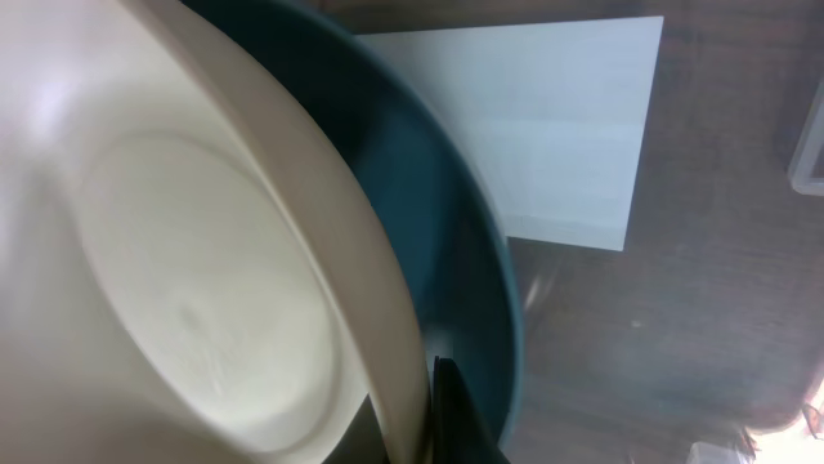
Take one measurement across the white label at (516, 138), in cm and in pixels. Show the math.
Physical size ~ 7.2 cm
Edges: (510, 26), (523, 237)
Size in the image = sqrt((523 - 510)**2 + (237 - 26)**2) = 211 px
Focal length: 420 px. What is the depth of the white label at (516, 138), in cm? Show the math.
Distance from the camera = focal length * physical size / size in the image = 420 * 7.2 / 211 = 14.3 cm
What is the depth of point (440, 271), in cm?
17.3
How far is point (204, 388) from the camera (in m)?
0.149
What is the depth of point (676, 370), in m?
0.151
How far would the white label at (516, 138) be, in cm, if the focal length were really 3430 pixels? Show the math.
Distance from the camera = focal length * physical size / size in the image = 3430 * 7.2 / 211 = 117.0 cm
